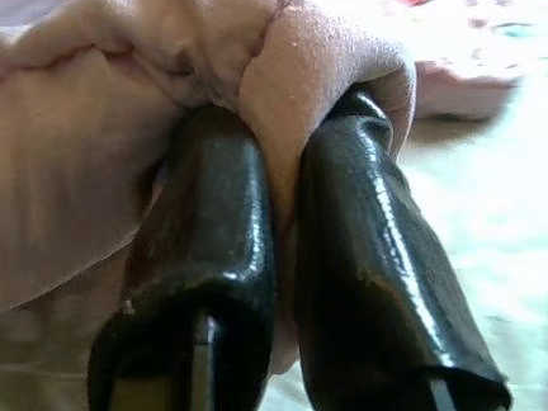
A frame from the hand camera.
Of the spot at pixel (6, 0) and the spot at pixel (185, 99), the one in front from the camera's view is the spot at pixel (185, 99).
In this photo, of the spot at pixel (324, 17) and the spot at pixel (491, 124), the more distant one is the spot at pixel (491, 124).
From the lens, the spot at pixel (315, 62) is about 0.07 metres away.
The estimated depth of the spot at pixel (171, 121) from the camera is 0.08 metres.
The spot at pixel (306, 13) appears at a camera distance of 0.07 metres.
